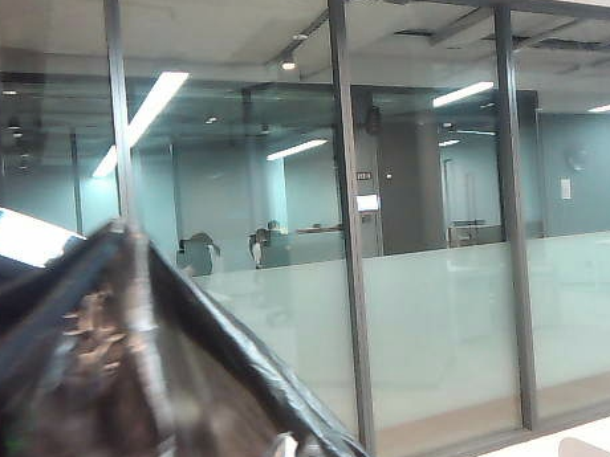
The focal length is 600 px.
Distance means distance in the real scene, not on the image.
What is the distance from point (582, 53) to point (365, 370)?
2.394 m

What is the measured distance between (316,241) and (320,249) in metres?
0.046

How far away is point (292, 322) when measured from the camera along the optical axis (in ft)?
9.902

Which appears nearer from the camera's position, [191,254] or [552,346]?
[191,254]

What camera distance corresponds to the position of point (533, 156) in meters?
3.527

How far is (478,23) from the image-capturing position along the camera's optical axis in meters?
3.441

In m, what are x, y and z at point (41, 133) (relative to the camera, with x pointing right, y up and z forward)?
(-1.183, 0.432, 2.822)

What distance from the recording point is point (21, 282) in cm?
23.6

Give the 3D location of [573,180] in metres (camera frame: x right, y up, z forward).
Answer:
(1.656, 0.294, 3.620)

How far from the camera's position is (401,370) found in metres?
3.193

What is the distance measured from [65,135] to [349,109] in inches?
53.89

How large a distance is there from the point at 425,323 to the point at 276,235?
37.45 inches

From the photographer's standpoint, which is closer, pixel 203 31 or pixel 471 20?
pixel 203 31

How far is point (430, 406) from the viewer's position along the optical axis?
128.15 inches

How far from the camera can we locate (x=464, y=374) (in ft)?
10.917

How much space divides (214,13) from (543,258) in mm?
2295

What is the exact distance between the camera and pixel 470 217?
3.390 meters

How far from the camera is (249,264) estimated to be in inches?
118.41

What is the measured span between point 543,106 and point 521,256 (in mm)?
931

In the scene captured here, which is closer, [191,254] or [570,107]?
[191,254]

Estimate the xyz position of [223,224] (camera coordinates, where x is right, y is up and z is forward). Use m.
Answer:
(-0.398, 0.020, 2.991)
